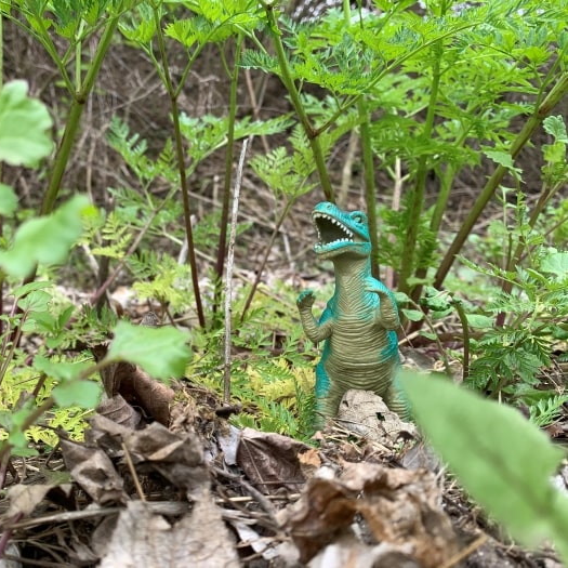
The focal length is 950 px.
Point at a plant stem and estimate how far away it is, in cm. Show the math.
Location: (180, 167)
Opposite edges: (156, 9), (201, 327)
Size in pixels = √((201 − 156)² + (327 − 9)²) = 321 px
True size ≈ 21.0 cm
Depth = focal length × true size / size in pixels = 950 × 21.0 / 321 = 62.1 cm
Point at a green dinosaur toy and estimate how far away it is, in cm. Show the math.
Location: (352, 318)
Opposite edges: (332, 203), (362, 390)
Size in pixels = √((362 − 332)² + (390 − 203)²) = 189 px
True size ≈ 11.2 cm
Depth = focal length × true size / size in pixels = 950 × 11.2 / 189 = 56.3 cm
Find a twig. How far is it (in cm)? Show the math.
Location: (228, 281)
Opposite edges: (224, 403), (250, 136)
Size in pixels = √((250 − 224)² + (403 − 136)²) = 268 px
True size ≈ 16.1 cm
Depth = focal length × true size / size in pixels = 950 × 16.1 / 268 = 57.1 cm
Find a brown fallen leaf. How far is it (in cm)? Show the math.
Location: (380, 509)
Opposite edges: (285, 509), (449, 519)
Size in pixels = √((449 − 285)² + (519 − 509)²) = 164 px
True size ≈ 7.0 cm
Depth = focal length × true size / size in pixels = 950 × 7.0 / 164 = 40.5 cm
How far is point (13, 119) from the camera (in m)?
0.379
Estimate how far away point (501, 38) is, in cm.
55.3
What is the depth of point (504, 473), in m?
0.349
